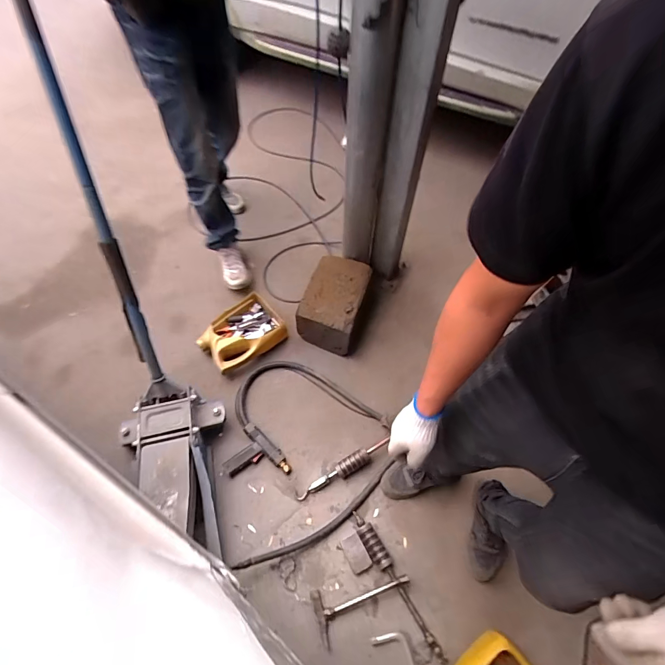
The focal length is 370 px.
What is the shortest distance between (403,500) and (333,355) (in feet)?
1.740

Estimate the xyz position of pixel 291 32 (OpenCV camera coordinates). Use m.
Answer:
(-0.217, -1.602, 2.010)

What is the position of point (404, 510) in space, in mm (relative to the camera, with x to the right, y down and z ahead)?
(215, 533, 1121)

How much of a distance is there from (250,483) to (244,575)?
240 millimetres

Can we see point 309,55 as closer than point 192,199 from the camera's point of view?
No

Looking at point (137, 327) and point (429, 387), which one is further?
point (137, 327)

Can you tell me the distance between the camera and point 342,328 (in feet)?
4.195

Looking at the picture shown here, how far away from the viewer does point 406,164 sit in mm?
1101

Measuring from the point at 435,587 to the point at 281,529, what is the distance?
44.9 cm

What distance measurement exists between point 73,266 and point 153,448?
40.73 inches

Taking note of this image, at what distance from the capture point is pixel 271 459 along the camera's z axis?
1.177m

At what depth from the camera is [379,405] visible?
49.63 inches

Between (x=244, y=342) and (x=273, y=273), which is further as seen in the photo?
(x=273, y=273)

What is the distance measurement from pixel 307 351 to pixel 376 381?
275mm

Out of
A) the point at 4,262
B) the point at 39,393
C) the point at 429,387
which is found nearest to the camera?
the point at 429,387

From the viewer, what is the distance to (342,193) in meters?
1.740

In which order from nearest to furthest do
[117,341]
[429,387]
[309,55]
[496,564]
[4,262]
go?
[429,387]
[496,564]
[117,341]
[4,262]
[309,55]

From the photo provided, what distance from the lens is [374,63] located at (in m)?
0.878

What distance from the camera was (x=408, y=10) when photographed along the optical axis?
81.0cm

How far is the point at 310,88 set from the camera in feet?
7.114

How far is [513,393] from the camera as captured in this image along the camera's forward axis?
60.0 cm

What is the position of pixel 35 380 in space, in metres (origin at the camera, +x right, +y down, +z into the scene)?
(-1.010, 0.165, 1.264)

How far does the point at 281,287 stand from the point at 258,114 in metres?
1.195
